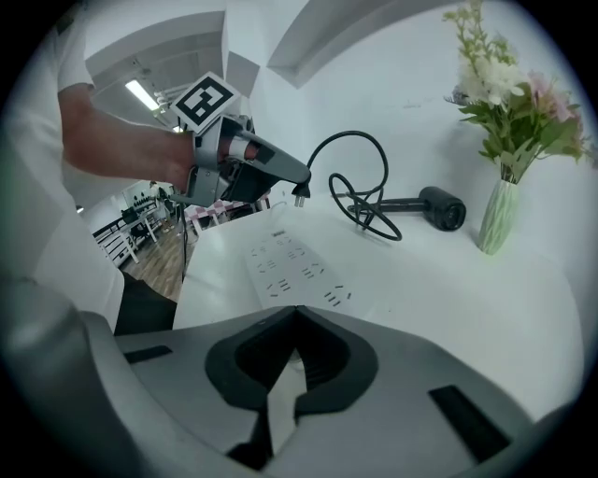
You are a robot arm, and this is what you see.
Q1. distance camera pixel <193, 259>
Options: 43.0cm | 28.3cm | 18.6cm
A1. 28.3cm

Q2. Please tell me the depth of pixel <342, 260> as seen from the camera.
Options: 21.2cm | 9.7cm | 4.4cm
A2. 21.2cm

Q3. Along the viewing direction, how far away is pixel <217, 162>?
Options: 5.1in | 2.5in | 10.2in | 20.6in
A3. 5.1in

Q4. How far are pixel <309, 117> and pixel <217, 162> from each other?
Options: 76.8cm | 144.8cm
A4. 76.8cm

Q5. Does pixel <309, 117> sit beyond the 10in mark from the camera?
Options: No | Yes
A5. Yes

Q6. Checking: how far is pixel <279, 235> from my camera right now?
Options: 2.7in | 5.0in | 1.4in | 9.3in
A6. 9.3in

